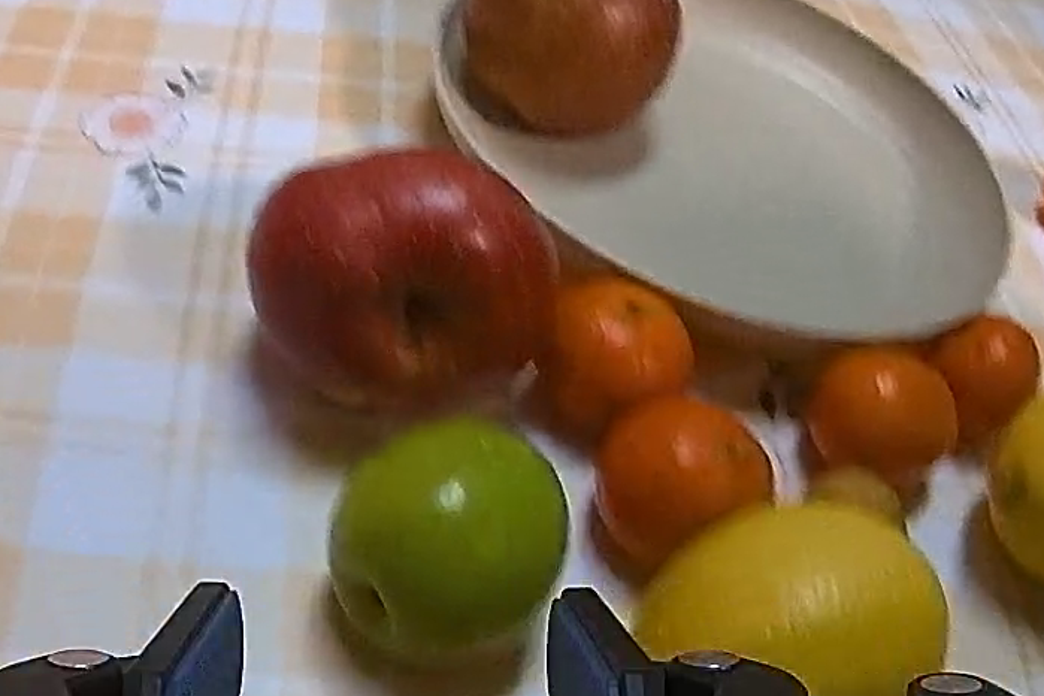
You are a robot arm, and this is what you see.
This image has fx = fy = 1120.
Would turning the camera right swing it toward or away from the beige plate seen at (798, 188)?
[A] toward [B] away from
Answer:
[A] toward
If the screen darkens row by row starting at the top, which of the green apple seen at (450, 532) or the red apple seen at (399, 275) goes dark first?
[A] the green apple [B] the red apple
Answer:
[B] the red apple
